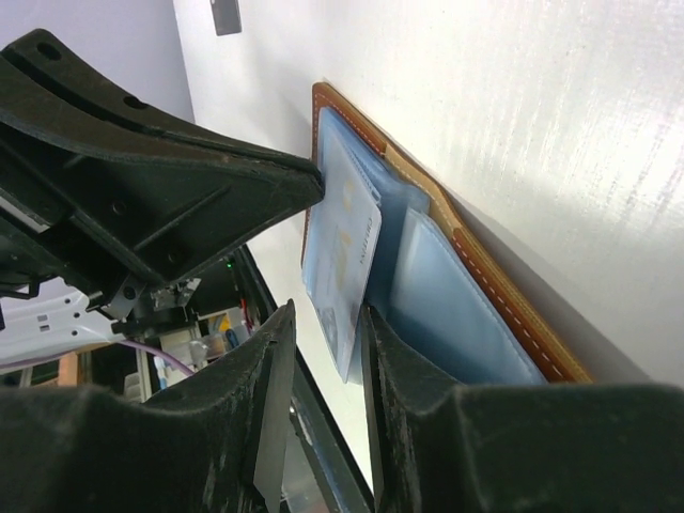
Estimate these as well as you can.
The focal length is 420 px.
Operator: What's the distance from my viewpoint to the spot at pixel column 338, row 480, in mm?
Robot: 335 mm.
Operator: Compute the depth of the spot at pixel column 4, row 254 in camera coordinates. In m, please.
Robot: 0.177 m.
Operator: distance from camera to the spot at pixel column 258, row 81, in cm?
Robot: 26.0 cm.
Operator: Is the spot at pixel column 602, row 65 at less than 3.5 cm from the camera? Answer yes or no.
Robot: No.
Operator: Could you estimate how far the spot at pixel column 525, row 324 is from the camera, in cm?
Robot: 9.2 cm.
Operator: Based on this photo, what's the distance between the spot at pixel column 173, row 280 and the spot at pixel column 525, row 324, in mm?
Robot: 145 mm.
